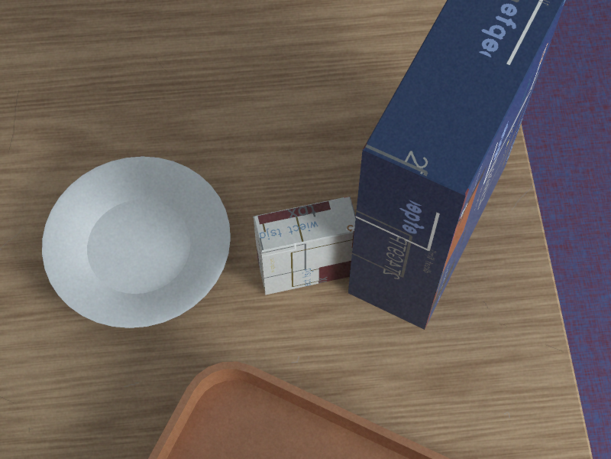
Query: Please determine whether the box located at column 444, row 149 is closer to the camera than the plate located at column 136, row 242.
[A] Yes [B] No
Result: [A]
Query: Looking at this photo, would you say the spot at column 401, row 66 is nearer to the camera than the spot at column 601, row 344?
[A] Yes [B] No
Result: [A]
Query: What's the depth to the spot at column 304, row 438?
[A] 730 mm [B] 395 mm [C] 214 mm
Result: [A]
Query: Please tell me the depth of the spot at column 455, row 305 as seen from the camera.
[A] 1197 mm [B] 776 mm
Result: [B]
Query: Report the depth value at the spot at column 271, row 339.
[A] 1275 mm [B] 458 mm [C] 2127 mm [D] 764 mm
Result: [D]
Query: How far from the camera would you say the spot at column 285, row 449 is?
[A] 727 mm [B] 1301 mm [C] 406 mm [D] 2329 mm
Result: [A]
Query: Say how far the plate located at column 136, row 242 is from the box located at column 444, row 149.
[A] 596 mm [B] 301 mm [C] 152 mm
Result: [B]
